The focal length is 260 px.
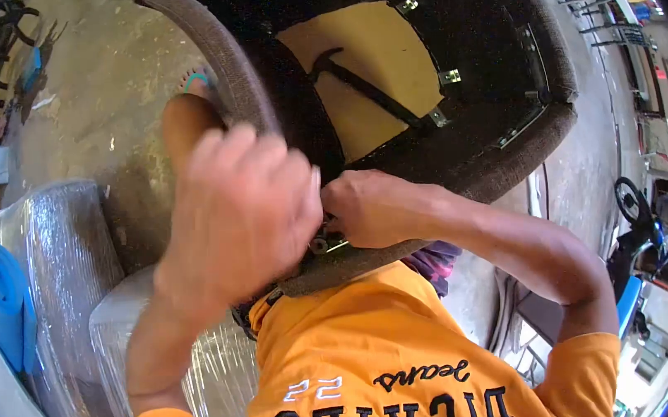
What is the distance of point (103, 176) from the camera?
2.277ft

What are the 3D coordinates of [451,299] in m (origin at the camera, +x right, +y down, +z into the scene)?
(0.595, 0.456, 1.126)

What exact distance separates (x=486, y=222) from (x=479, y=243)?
2.0 centimetres

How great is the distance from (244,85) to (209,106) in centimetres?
16.1

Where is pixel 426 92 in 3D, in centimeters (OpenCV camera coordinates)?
(21.5, -26.8, 51.9)

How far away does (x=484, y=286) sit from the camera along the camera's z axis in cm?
111.4

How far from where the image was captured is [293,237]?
155 mm

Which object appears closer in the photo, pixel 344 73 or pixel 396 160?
pixel 344 73

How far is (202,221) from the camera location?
0.126 metres

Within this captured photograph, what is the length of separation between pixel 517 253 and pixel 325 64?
0.536 m

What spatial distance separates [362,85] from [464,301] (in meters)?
1.149

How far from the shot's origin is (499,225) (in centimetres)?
18.7

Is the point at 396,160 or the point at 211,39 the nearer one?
the point at 211,39

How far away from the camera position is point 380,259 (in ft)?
0.902

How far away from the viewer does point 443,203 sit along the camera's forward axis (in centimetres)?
20.1

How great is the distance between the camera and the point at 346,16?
470mm

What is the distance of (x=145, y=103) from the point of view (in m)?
0.678

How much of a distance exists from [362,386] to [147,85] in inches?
41.64

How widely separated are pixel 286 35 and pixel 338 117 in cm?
25.0

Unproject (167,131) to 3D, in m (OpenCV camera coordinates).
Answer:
(-0.262, -0.123, 0.327)
